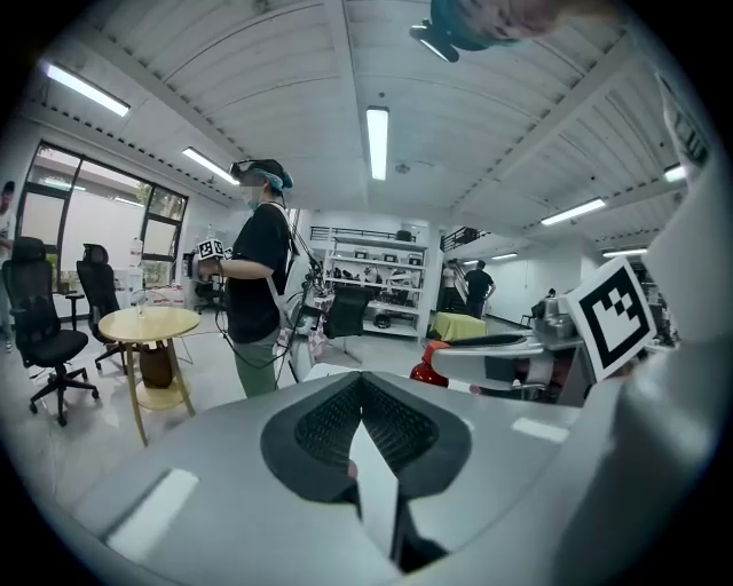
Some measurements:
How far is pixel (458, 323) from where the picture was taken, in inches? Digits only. 96.3
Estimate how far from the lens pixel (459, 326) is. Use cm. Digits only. 244.2
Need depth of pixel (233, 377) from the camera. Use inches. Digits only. 56.0
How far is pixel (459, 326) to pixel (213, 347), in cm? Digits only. 354.1
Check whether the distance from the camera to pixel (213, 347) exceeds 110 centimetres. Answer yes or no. Yes.
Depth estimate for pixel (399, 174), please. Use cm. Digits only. 254.6
